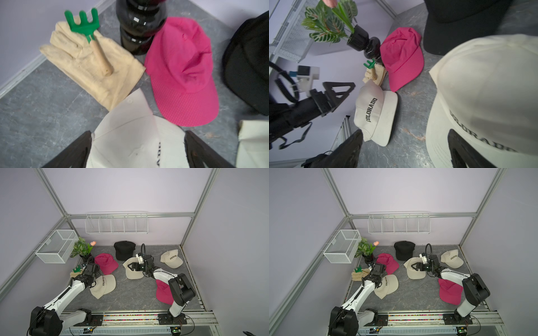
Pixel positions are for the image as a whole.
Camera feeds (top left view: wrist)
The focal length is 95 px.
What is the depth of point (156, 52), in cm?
22.5
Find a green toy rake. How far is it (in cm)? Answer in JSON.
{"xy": [85, 26], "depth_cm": 24.1}
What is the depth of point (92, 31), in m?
0.25
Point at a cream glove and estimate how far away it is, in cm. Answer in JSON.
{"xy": [93, 65], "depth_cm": 23.4}
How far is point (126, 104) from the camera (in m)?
0.21
